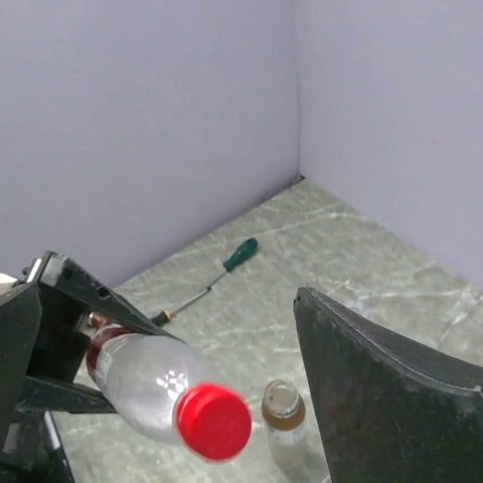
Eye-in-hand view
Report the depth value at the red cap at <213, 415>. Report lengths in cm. Roughly 19.7cm from the viewpoint.
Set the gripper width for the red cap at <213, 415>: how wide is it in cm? The red cap at <213, 415>: about 3.7cm.
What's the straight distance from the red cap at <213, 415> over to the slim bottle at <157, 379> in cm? Approximately 5.7cm.
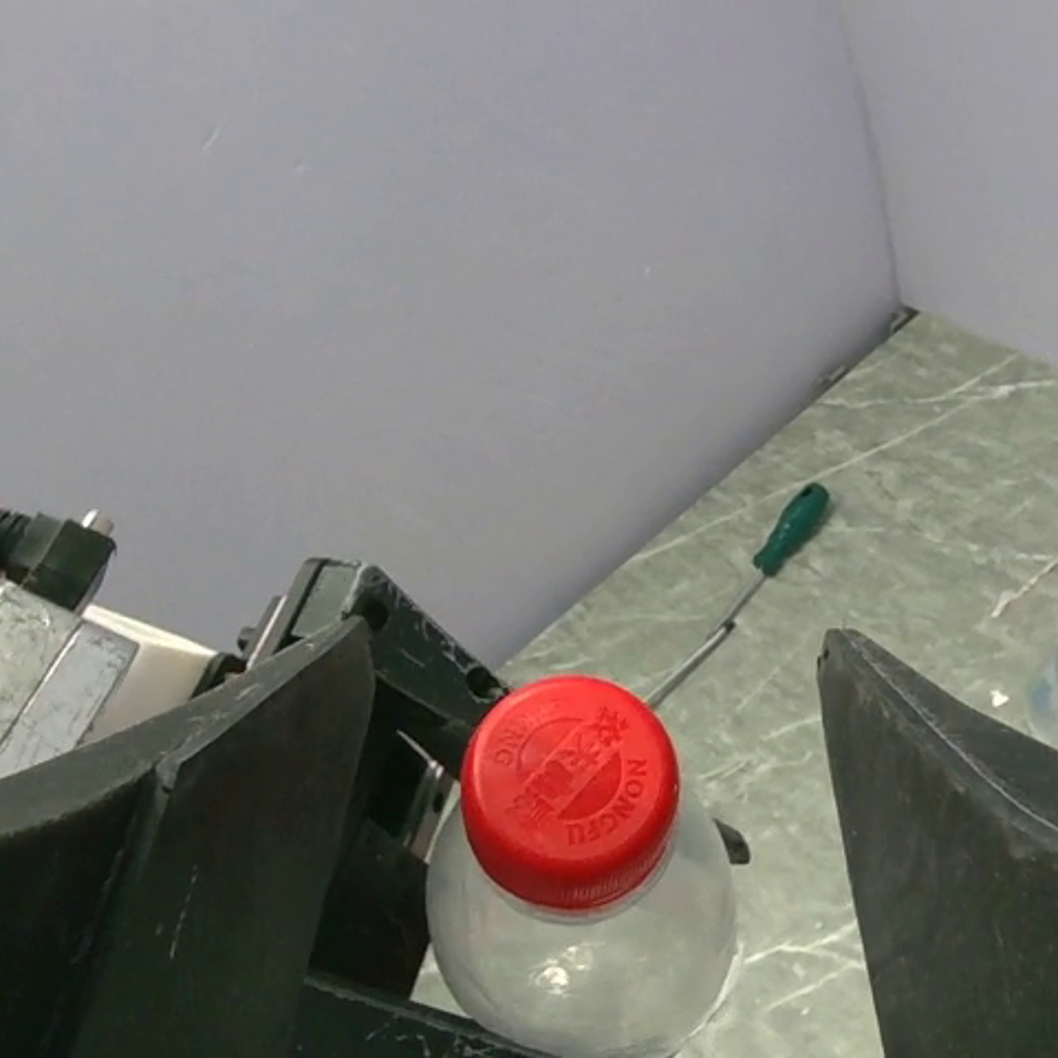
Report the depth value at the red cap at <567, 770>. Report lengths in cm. Roughly 14.5cm from the viewpoint.
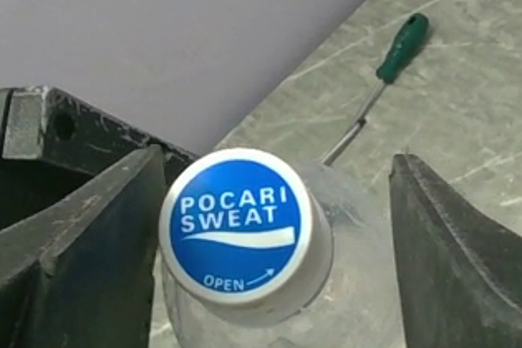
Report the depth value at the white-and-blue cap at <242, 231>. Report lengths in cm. Roughly 12.6cm from the viewpoint.
